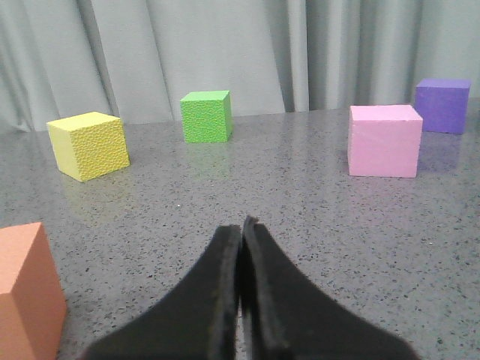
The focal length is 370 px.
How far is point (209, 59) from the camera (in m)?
0.61
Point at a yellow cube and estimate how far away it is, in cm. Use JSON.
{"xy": [87, 145], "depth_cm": 40.2}
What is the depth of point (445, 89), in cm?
46.7
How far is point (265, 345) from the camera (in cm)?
6.6
